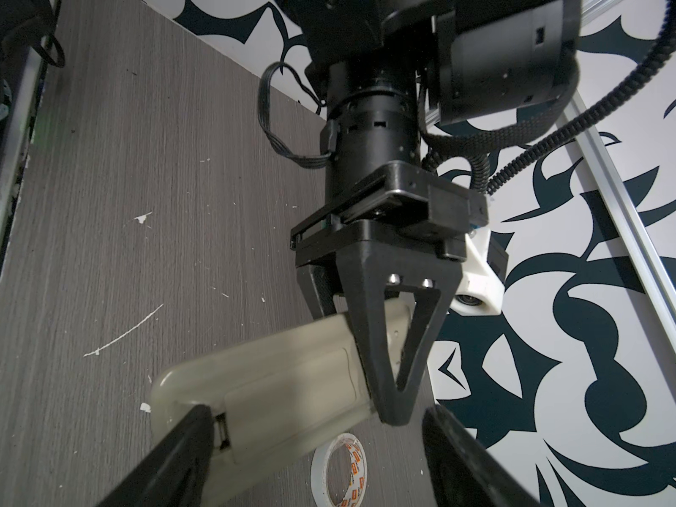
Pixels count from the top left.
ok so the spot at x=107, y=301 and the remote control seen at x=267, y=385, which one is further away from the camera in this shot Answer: The spot at x=107, y=301.
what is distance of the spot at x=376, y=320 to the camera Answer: 12.8 cm.
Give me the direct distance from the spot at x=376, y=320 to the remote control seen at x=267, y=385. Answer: 5.2 cm.
